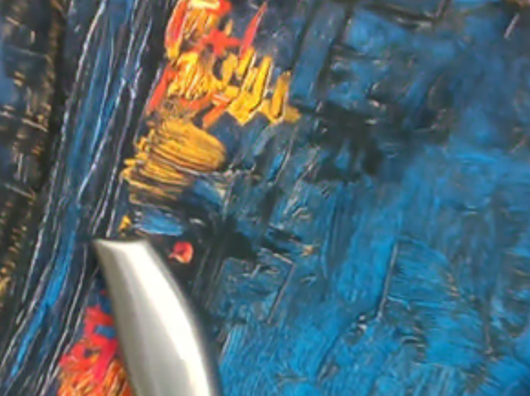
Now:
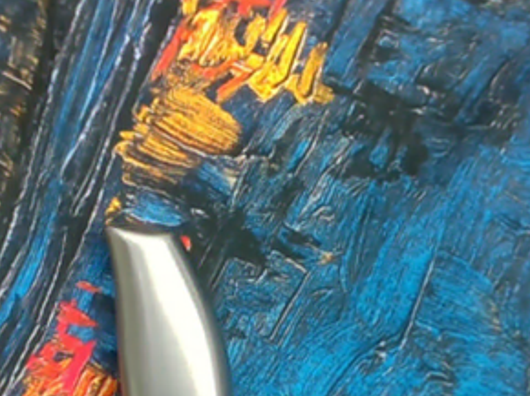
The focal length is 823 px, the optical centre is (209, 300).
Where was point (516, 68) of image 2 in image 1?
[448, 79]
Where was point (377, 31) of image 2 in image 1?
[330, 59]
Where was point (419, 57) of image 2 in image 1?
[367, 77]
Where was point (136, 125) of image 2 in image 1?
[137, 153]
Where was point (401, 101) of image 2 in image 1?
[356, 114]
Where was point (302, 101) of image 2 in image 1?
[274, 121]
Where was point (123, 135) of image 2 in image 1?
[127, 163]
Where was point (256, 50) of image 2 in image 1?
[232, 82]
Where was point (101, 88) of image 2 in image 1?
[106, 125]
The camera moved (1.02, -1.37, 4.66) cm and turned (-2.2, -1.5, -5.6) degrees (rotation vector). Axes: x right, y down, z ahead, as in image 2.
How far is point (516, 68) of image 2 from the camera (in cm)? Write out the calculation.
Match in image 1: (448, 79)
Lens distortion: small
With the camera's turn undone = (448, 79) rotated by (2.2, 1.5, 5.6) degrees = (497, 69)
Shift in x = 497 - 516 = -19 px
Pixels from centre = 497 - 209 = 288 px
Depth = (focal length * move right - pixels from centre * move ahead) / shift = (823 * 1.02 - 288 * 4.66) / (-19) = (839.46 - 1342.08) / (-19) = -502.62 / (-19) = 26.5 cm
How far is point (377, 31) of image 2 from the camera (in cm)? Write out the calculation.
Match in image 1: (330, 59)
Lens distortion: small
With the camera's turn undone = (330, 59) rotated by (2.2, 1.5, 5.6) degrees = (379, 37)
Shift in y = 37 - 31 = 6 px, too small to triangulate
Estimated depth ~ 26.2 cm
